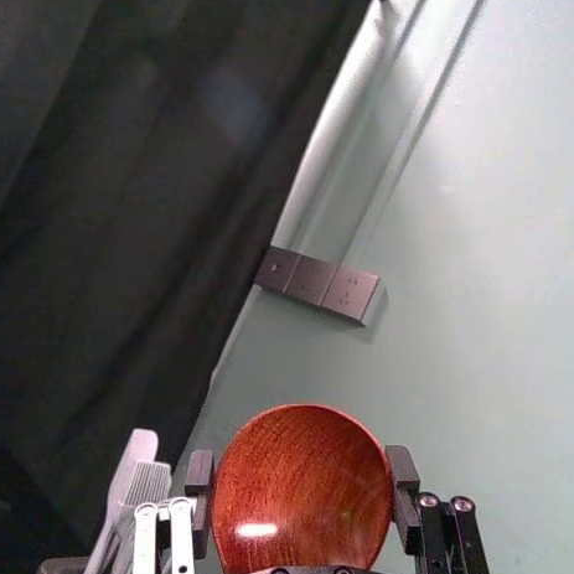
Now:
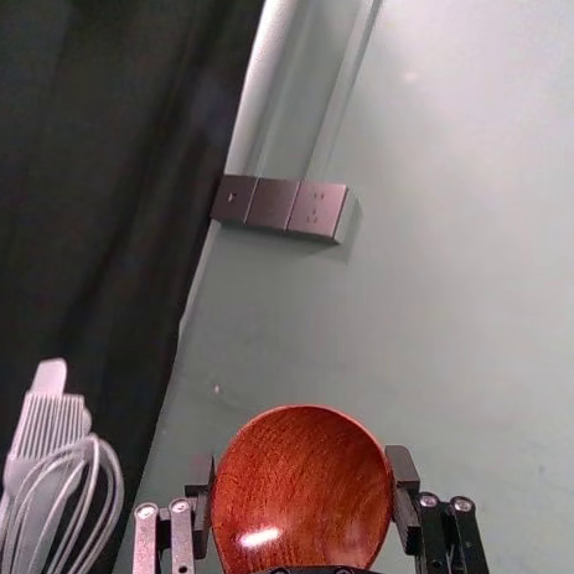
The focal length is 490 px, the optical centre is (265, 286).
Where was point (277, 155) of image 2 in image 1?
[319, 236]
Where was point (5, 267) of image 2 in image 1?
[74, 306]
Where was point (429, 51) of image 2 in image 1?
[465, 170]
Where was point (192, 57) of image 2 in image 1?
[258, 144]
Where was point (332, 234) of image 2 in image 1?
[360, 318]
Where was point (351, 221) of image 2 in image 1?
[378, 308]
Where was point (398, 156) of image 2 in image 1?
[427, 257]
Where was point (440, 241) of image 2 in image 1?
[455, 339]
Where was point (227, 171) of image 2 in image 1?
[273, 243]
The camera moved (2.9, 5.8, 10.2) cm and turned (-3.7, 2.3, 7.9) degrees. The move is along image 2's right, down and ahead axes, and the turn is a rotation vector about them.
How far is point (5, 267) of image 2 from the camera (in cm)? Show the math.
In image 1: (74, 306)
Lens distortion: small
With the camera's turn undone = (74, 306) rotated by (3.7, -2.3, -7.9) degrees = (54, 302)
Shift in x = 54 - 5 = 49 px
Pixels from centre = 54 - 265 = -211 px
Depth = (focal length * move right - pixels from centre * move ahead) / shift = (490 * 2.9 - (-211) * 10.2) / 49 = (1421 - (-2152.2)) / 49 = 3573.2 / 49 = 72.9 cm
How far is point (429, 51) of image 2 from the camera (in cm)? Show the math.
In image 1: (465, 170)
Lens distortion: small
With the camera's turn undone = (465, 170) rotated by (3.7, -2.3, -7.9) degrees = (426, 113)
Shift in y = 113 - 51 = 62 px
Pixels from centre = 113 - 286 = -173 px
Depth = (focal length * move down - pixels from centre * move ahead) / shift = (490 * 5.8 - (-173) * 10.2) / 62 = (2842 - (-1764.6)) / 62 = 4606.6 / 62 = 74.3 cm
